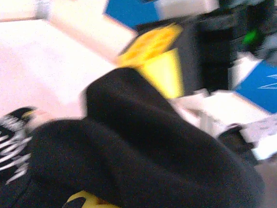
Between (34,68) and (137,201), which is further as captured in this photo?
(34,68)

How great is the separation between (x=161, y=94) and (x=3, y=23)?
0.69 m

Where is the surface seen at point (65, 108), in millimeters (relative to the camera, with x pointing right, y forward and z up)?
(-171, 444, -10)

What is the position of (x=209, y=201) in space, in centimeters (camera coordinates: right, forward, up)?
(2.3, 6.0, -3.1)

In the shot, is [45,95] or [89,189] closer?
[89,189]

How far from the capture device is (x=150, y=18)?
63.9 cm

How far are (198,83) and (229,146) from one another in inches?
10.81

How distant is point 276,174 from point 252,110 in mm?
224

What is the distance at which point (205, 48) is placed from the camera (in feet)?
0.52

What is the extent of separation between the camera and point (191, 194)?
64 millimetres

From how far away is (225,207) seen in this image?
57 mm

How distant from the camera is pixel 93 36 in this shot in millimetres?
735

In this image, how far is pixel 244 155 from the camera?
1.173ft

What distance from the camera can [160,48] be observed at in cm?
13.3

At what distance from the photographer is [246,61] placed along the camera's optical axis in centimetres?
59.2

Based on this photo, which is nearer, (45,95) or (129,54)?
(129,54)

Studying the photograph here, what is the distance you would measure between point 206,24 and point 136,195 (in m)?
0.14
